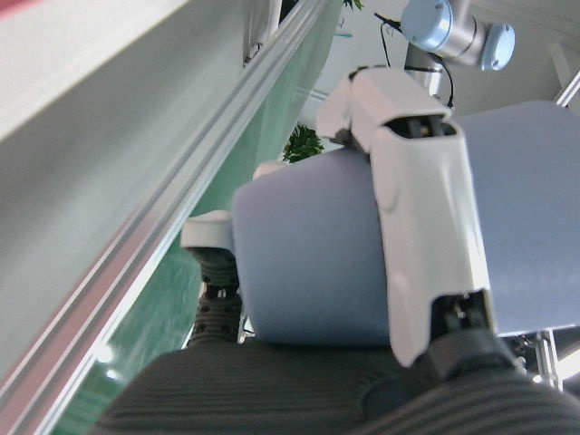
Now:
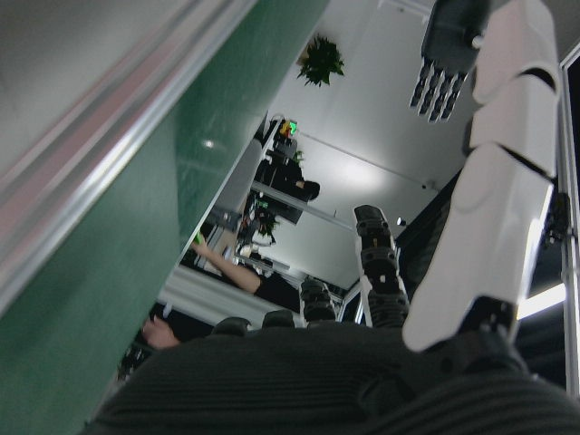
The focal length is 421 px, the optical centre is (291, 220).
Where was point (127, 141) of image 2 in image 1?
[66, 387]
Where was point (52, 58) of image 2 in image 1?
[20, 243]
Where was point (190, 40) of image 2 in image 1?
[131, 267]
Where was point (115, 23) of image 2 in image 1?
[83, 195]
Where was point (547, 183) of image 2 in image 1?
on the gripper
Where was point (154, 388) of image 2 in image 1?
on the gripper
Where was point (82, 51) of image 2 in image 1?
[50, 228]
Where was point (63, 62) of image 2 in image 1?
[32, 243]
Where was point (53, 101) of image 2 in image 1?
[21, 277]
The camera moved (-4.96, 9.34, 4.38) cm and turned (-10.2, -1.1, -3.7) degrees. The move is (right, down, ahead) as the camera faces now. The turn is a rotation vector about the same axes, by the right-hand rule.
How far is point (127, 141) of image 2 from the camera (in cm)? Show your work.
Same point in image 1: (66, 387)
Lens distortion: small
Corrected for the turn = (66, 387) rotated by (10.2, 1.1, 3.7) degrees = (80, 291)
Parallax in y = 291 - 141 = 150 px
Pixels from centre = 291 - 220 = 71 px
Depth = (focal length * move down - pixels from centre * move ahead) / parallax = (421 * 9.34 - 71 * 4.38) / 150 = (3932.14 - 310.98) / 150 = 3621.16 / 150 = 24.1 cm
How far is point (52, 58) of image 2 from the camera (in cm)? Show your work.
Same point in image 1: (20, 243)
Lens distortion: small
Corrected for the turn = (20, 243) rotated by (10.2, 1.1, 3.7) degrees = (30, 151)
Parallax in y = 151 - 58 = 93 px
Pixels from centre = 151 - 220 = -69 px
Depth = (focal length * move down - pixels from centre * move ahead) / parallax = (421 * 9.34 - (-69) * 4.38) / 93 = (3932.14 - (-302.22)) / 93 = 4234.36 / 93 = 45.5 cm
